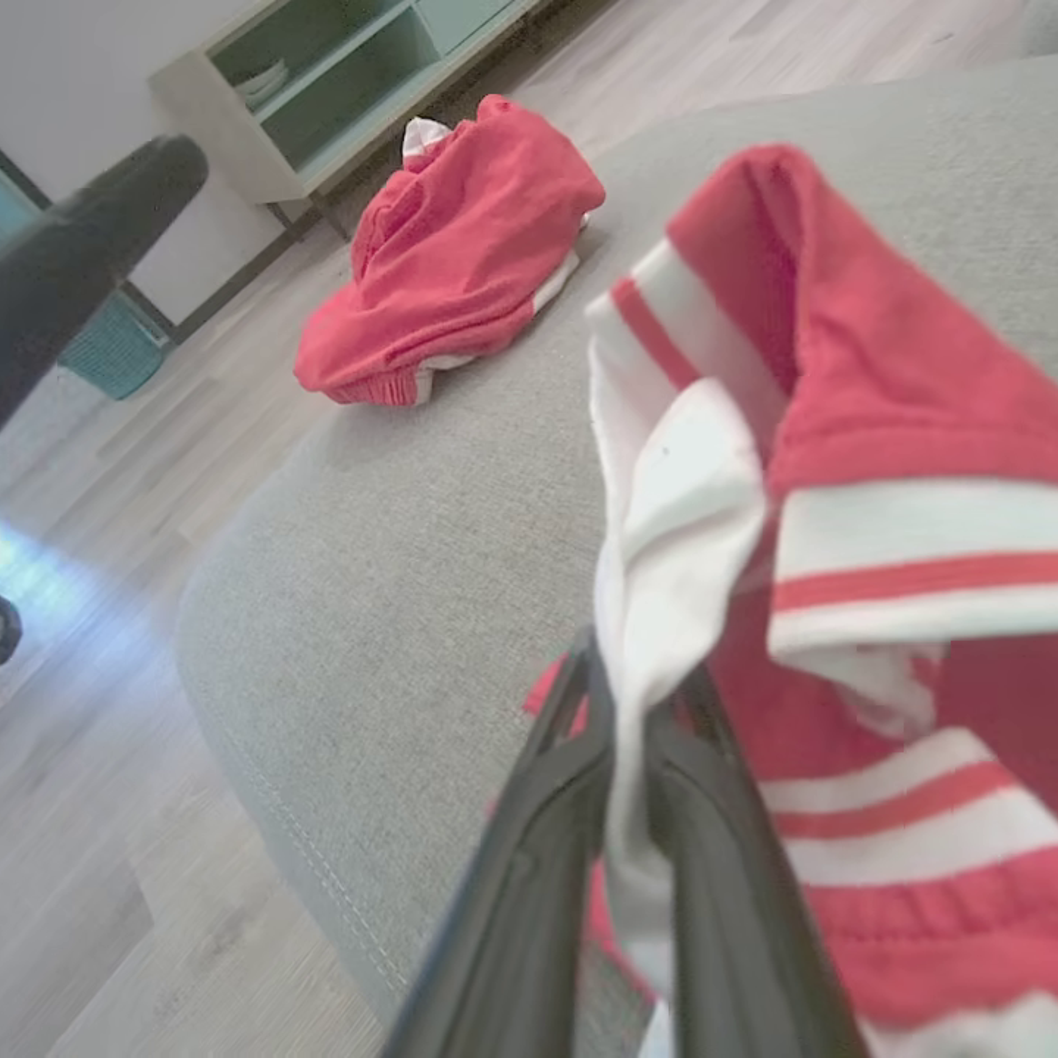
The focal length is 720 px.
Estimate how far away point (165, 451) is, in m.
1.610
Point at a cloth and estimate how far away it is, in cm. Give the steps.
Location: (468, 225)
Opposite edges: (385, 403), (532, 113)
Apparent span = √((532 - 385)² + (403 - 113)²) = 325 px
Physical span ≈ 16.1 cm
Distance = focal length × physical span / apparent span = 720 × 16.1 / 325 = 35.7 cm
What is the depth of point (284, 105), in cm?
181.3
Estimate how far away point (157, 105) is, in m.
1.834
